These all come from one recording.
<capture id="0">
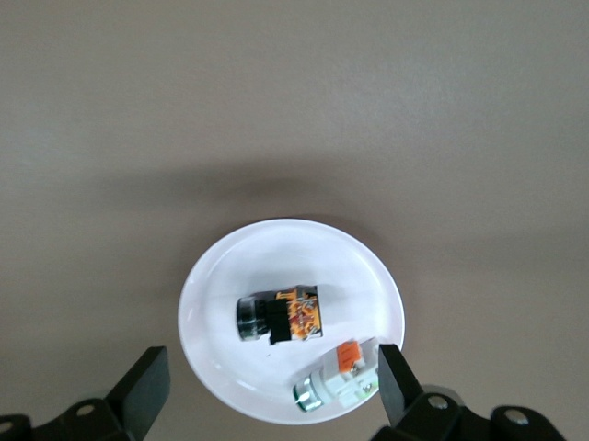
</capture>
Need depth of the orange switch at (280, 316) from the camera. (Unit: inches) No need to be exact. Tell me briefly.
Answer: About 11 in.
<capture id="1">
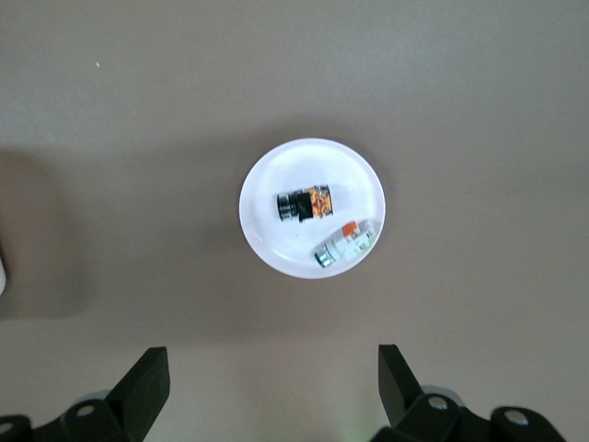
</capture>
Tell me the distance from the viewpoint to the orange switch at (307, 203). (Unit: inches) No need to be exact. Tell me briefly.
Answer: That's 17 in.
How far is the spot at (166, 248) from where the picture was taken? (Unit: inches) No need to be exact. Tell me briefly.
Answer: It's 20 in away.
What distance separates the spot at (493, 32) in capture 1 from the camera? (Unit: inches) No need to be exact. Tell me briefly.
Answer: 15 in from the camera.
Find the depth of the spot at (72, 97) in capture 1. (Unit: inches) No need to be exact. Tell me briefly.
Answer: 17 in.
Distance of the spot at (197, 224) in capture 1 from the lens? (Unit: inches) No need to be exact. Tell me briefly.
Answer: 19 in or so.
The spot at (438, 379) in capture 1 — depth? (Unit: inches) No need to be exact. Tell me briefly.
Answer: Roughly 22 in from the viewpoint.
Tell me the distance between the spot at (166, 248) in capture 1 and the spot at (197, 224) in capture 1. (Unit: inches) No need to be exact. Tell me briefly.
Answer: It comes to 2 in.
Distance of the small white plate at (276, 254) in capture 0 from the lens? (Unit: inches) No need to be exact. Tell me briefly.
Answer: The small white plate at (276, 254) in capture 0 sits about 11 in away.
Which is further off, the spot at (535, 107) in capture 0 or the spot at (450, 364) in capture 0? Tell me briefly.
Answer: The spot at (450, 364) in capture 0 is the more distant one.
